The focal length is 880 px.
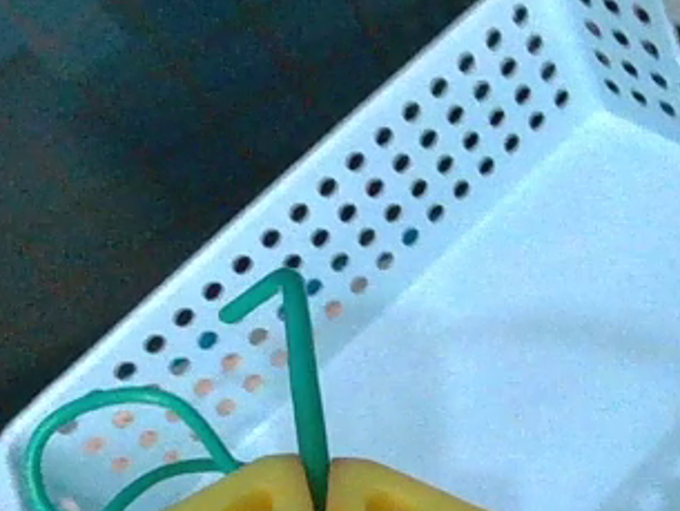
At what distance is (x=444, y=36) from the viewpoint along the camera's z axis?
0.338 metres

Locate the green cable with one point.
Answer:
(299, 380)

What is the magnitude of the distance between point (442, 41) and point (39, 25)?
15.8 centimetres

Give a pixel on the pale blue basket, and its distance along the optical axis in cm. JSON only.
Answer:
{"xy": [442, 157], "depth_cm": 36.5}

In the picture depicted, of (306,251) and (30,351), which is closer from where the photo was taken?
(306,251)

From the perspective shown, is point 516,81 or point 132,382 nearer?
point 132,382

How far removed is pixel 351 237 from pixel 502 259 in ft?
0.211

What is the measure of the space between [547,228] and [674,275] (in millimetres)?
58

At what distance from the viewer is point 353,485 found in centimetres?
8.6

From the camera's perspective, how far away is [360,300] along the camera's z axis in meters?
0.365

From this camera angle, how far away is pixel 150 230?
1.339 ft

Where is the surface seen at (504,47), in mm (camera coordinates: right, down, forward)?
(67, -84, 350)

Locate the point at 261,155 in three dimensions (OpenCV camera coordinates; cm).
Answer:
(-3.5, -4.5, 39.0)

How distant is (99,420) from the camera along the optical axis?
1.056 ft

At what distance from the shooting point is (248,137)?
383mm

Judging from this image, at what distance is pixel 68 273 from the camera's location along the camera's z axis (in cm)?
41.7

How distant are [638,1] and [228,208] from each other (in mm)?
200

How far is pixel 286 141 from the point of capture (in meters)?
0.388

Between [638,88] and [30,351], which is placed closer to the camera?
[638,88]
